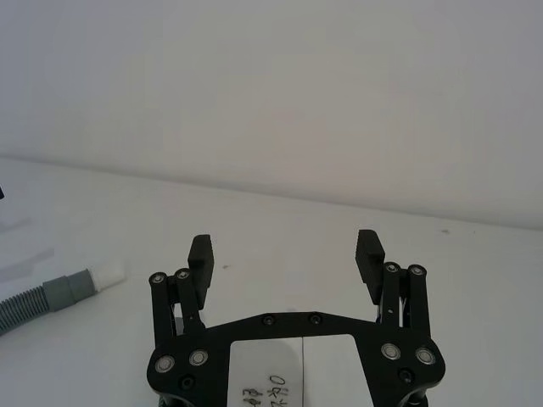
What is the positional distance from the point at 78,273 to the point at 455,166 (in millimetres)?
422

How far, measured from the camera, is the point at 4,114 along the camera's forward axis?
1.701 ft

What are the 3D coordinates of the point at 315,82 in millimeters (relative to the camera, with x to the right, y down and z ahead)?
(49, -139, 384)

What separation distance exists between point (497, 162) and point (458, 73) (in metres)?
0.117

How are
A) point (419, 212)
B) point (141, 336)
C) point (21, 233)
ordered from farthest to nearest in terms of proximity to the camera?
point (419, 212), point (21, 233), point (141, 336)

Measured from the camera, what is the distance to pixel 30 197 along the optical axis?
1.399ft

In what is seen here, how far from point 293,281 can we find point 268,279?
2.4 cm

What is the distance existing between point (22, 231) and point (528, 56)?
569mm

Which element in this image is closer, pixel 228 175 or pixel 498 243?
pixel 498 243

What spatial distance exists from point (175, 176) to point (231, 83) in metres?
0.168

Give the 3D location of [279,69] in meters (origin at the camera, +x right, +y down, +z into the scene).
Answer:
(0.008, -0.155, 0.386)

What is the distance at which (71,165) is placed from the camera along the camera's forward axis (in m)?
0.511

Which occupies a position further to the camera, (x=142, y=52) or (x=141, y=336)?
(x=142, y=52)

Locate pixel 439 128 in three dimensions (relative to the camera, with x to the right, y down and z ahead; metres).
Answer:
(0.190, -0.086, 0.379)

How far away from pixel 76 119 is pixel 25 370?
370 mm

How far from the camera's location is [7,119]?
20.54 inches

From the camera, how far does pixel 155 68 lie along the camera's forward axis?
0.426 metres

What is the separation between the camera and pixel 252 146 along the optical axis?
44.3 cm

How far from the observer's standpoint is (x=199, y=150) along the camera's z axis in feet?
1.524

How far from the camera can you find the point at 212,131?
44.6 centimetres

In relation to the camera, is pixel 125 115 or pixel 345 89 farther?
pixel 125 115

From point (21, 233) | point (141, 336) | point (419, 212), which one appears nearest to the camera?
point (141, 336)

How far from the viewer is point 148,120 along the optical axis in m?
0.464
